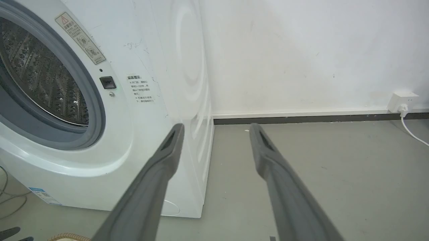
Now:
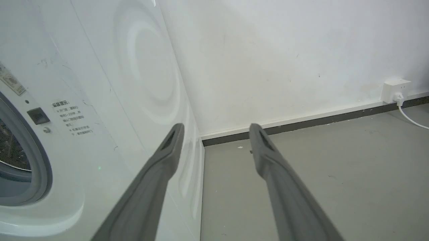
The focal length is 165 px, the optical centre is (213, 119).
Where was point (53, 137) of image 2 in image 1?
[116, 100]
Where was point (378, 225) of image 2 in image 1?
[354, 212]
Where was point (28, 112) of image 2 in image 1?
[100, 78]
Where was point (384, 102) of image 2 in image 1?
[388, 111]
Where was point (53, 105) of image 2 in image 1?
[128, 77]
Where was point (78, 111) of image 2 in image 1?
[146, 85]
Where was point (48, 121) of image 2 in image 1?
[115, 87]
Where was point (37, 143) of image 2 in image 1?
[100, 103]
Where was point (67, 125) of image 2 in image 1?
[134, 93]
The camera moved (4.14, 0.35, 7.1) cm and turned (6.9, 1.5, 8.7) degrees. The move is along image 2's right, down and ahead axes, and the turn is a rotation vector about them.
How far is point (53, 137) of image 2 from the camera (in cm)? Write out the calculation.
In image 1: (116, 100)
Lens distortion: too large to triangulate
Estimated depth ≈ 23.4 cm
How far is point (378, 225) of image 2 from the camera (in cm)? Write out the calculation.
In image 1: (354, 212)
Lens distortion: too large to triangulate
Estimated depth ≈ 40.3 cm
